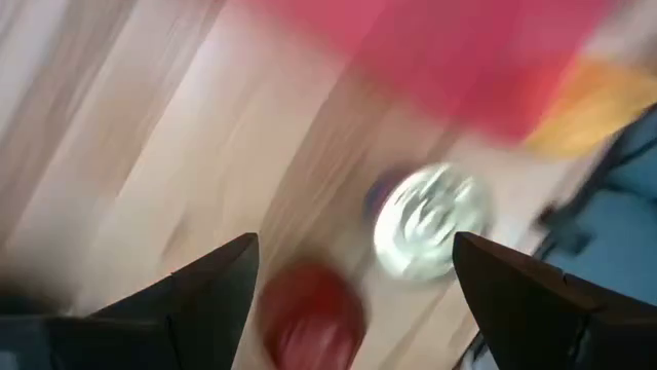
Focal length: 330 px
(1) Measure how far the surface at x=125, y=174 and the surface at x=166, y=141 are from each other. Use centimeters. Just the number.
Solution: 3.5
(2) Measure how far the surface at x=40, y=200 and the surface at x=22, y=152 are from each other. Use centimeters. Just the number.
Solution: 3.2
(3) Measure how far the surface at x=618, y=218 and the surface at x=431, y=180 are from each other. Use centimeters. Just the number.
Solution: 23.2
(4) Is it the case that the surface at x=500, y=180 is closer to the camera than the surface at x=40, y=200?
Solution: no
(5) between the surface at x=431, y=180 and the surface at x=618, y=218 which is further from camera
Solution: surface at x=618, y=218
